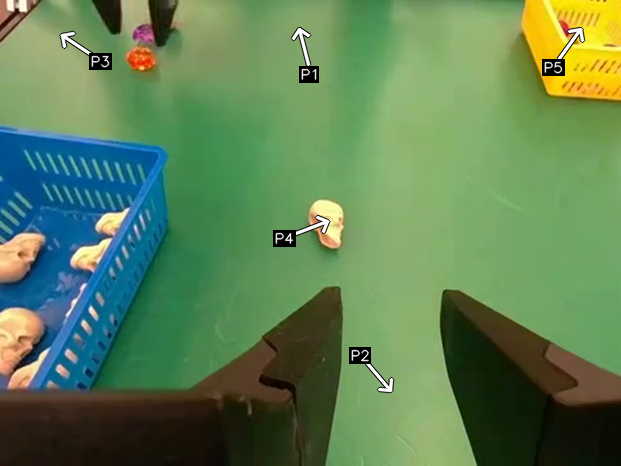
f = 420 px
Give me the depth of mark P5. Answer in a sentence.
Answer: Relative to the camera, mark P5 sits at a depth of 16.8 in.
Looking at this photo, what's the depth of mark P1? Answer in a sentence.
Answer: Mark P1 sits 17.2 in from the camera.
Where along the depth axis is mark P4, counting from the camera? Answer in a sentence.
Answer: The depth of mark P4 is 10.5 in.
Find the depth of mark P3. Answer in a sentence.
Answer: In camera coordinates, mark P3 has a depth of 17.1 in.
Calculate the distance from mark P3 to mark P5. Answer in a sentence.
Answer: Between mark P3 and mark P5, the distance is 21.0 in.
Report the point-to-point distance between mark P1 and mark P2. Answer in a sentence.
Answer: The real-world distance between mark P1 and mark P2 is approximately 14.5 in.
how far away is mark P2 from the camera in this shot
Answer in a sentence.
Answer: In this image, the depth of mark P2 is roughly 8.7 in.
